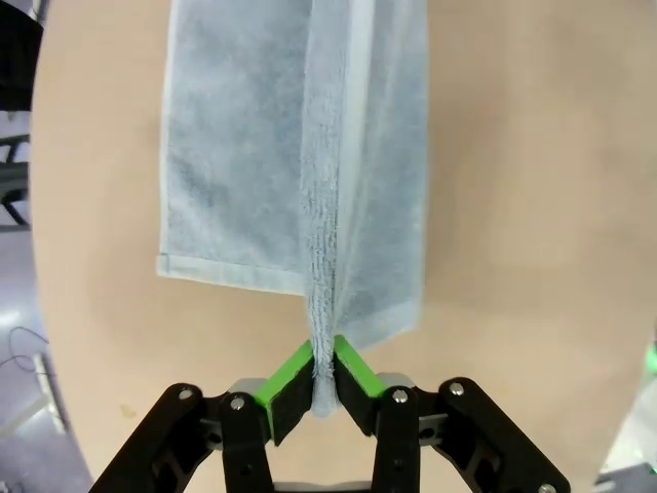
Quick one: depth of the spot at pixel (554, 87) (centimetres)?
21.5 cm

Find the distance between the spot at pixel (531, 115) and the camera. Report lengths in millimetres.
222 mm

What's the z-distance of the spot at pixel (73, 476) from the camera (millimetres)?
1548 mm

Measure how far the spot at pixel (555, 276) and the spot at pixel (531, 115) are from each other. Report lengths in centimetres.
11.8 cm

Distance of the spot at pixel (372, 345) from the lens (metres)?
0.260 m

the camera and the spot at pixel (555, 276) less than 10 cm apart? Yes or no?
no

